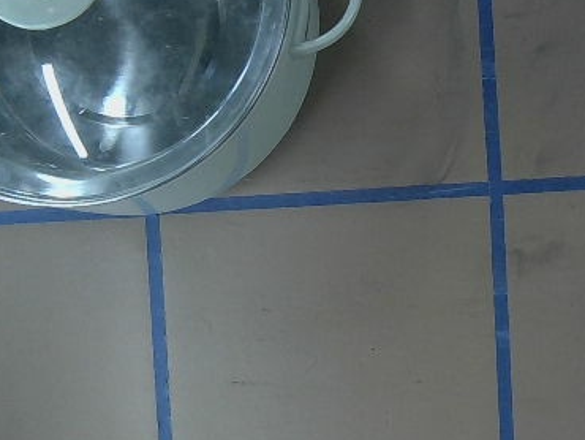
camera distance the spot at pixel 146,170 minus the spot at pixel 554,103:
-9.5 centimetres
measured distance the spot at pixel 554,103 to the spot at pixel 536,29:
5.3 centimetres
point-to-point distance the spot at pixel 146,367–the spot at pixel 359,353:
15.2 centimetres
